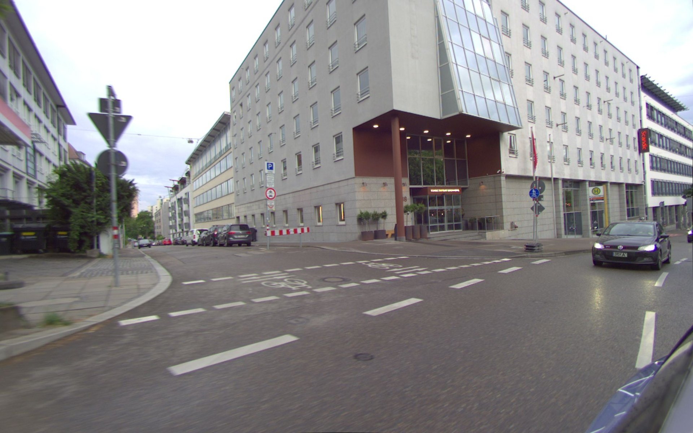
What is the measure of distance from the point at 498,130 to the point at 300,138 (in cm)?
1419

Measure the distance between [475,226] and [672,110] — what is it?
2267 inches

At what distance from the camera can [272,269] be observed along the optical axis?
10320mm

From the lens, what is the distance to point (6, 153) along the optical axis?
83.4 feet

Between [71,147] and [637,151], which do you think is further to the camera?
[71,147]

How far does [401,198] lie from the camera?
61.0ft

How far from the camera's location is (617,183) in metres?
40.6

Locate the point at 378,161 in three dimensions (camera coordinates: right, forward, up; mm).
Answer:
(2236, 21985, 3011)

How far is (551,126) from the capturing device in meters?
29.1

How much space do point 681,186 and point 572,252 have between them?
64.8 meters

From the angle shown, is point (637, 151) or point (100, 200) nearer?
point (100, 200)

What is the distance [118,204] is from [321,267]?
14207mm

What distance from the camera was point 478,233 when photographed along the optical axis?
75.2 ft

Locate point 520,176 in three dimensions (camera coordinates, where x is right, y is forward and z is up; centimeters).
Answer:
(1326, 2660, 258)

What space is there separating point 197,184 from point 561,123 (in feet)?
201

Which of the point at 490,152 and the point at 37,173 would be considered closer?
the point at 490,152

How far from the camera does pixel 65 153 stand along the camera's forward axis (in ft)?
163

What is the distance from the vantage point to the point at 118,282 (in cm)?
810

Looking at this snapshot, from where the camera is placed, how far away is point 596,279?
8584 millimetres

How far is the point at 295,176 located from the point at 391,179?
30.9 feet

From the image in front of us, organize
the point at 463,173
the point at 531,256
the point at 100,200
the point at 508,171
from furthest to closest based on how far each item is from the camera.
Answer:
the point at 463,173, the point at 508,171, the point at 100,200, the point at 531,256

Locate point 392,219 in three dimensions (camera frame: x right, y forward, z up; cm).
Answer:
(316, 2225, -42)

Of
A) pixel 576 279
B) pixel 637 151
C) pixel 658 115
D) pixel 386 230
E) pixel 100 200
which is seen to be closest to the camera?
pixel 576 279
